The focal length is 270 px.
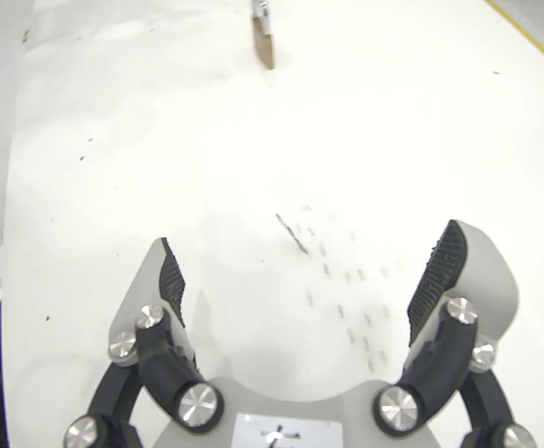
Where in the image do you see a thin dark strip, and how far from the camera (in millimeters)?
(292, 235), 200 millimeters

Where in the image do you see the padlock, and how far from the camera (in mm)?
[263, 40], 265 mm

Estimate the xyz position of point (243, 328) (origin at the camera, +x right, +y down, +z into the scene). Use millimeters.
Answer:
(-18, 69, 176)

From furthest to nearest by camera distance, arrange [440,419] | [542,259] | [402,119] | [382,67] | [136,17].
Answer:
[136,17] → [382,67] → [402,119] → [542,259] → [440,419]

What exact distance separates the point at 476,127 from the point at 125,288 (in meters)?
0.33

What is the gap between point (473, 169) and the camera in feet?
0.71

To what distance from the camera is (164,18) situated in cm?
32.8

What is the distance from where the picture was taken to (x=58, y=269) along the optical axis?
0.670ft

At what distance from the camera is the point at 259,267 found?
0.19m

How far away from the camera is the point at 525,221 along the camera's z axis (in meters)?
0.20

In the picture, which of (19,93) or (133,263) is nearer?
(133,263)

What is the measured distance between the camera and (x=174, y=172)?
23.1 centimetres

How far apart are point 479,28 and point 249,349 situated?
0.44 metres

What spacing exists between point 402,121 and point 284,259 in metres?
0.17

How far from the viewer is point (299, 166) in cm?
22.5

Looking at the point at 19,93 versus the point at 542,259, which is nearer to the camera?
the point at 542,259

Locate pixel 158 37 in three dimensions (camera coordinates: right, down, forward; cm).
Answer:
(-13.2, -21.9, 31.2)

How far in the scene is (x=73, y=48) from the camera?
31.6cm

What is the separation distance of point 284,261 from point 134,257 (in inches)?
4.42
